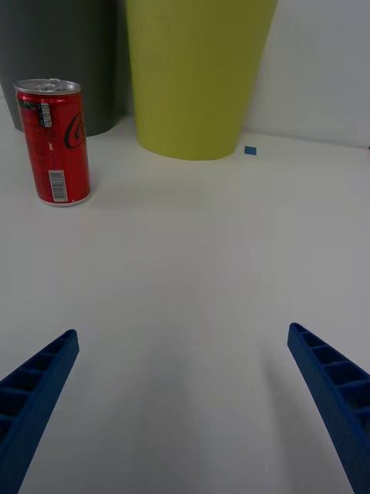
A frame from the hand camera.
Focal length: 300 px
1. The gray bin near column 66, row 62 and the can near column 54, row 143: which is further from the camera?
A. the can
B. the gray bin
B
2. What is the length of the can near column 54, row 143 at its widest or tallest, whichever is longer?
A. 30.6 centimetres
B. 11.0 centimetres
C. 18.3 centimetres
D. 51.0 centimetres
B
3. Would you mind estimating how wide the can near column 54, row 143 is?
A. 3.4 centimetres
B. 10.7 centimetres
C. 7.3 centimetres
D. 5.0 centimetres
D
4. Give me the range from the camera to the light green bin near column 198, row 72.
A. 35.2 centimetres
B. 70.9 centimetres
A
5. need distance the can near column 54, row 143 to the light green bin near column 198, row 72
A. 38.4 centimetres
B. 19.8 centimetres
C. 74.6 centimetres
B
